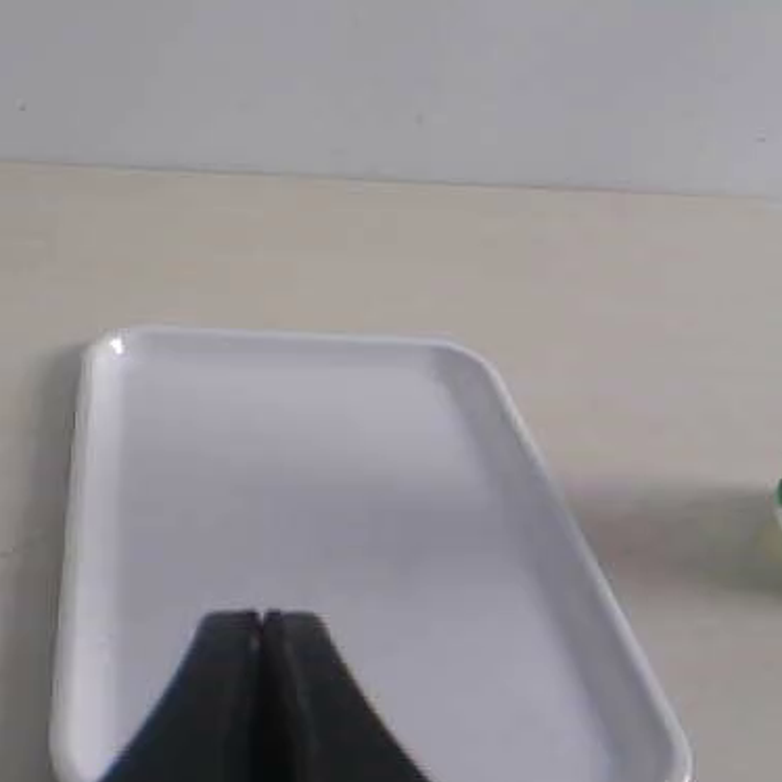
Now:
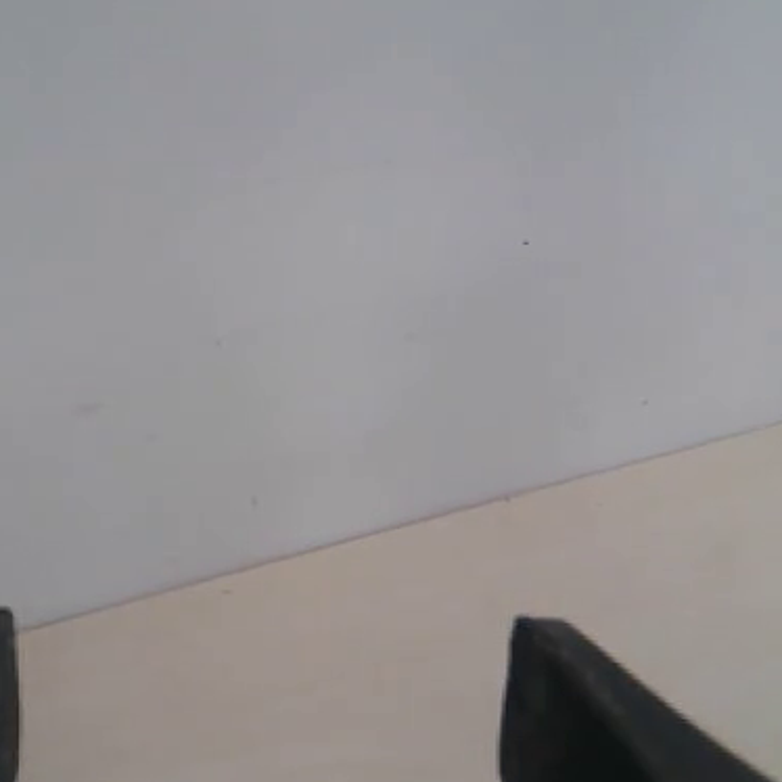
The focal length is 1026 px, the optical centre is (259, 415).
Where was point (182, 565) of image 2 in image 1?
[349, 164]
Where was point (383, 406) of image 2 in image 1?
[545, 64]
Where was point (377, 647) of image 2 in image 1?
[494, 240]
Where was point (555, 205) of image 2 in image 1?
out of view
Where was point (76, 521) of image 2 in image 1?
[281, 88]
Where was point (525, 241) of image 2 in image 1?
out of view
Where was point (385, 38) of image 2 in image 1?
out of view
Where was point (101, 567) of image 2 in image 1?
[288, 141]
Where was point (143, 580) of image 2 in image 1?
[316, 166]
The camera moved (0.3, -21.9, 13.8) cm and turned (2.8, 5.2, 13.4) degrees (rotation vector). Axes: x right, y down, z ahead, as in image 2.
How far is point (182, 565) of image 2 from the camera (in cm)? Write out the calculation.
Same point in image 1: (349, 164)
Lens distortion: small
Without the rotation = (349, 164) rotated by (-2.8, -5.2, -13.4) degrees = (202, 213)
Shift in y = 213 − 565 = -352 px
Pixels from centre = 213 − 415 = -202 px
Depth = (focal length × move down − pixels from centre × move ahead) / shift = (1026 × (-21.9) − (-202) × 13.8) / (-352) = (-22469.4 − (-2787.6)) / (-352) = -19681.8 / (-352) = 55.9 cm
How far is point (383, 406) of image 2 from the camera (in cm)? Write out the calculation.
Same point in image 1: (545, 64)
Lens distortion: small
Without the rotation = (545, 64) rotated by (-2.8, -5.2, -13.4) degrees = (364, 80)
Shift in y = 80 − 406 = -326 px
Pixels from centre = 80 − 415 = -335 px
Depth = (focal length × move down − pixels from centre × move ahead) / shift = (1026 × (-21.9) − (-335) × 13.8) / (-326) = (-22469.4 − (-4623)) / (-326) = -17846.4 / (-326) = 54.7 cm
